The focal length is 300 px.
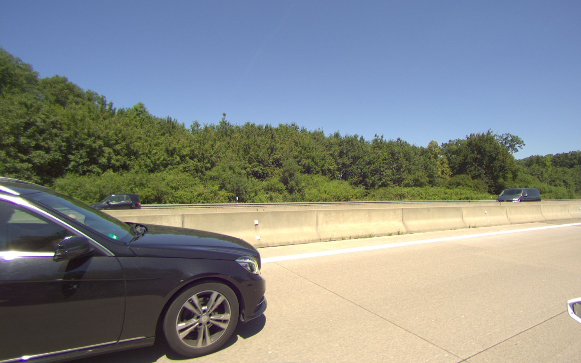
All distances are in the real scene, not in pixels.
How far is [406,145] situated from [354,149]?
63.4 feet

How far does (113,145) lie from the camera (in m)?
29.7

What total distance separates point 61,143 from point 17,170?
4279 mm

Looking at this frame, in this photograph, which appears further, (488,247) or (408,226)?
(408,226)

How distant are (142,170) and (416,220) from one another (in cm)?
2496

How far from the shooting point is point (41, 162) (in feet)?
84.6

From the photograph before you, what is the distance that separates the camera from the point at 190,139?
36428mm

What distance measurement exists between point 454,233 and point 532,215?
8.76 m

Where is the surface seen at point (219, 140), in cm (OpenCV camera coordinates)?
(-1078, -612, 4369)

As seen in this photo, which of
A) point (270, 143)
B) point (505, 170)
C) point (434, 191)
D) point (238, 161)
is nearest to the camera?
point (238, 161)

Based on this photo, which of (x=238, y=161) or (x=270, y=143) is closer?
(x=238, y=161)

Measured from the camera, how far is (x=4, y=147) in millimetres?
23461

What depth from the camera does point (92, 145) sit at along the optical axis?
2799cm

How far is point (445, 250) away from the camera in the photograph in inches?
274

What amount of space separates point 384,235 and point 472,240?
2.34 metres

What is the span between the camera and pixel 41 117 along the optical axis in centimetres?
2625

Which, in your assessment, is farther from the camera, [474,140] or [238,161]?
[474,140]

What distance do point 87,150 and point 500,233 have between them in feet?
107

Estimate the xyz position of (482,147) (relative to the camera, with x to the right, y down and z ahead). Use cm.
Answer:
(4614, -841, 7254)

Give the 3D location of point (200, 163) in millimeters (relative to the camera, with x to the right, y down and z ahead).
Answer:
(-10477, -2187, 33942)

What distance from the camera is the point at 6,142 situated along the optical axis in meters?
24.7

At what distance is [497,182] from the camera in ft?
242

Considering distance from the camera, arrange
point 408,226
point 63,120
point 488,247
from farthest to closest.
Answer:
point 63,120, point 408,226, point 488,247
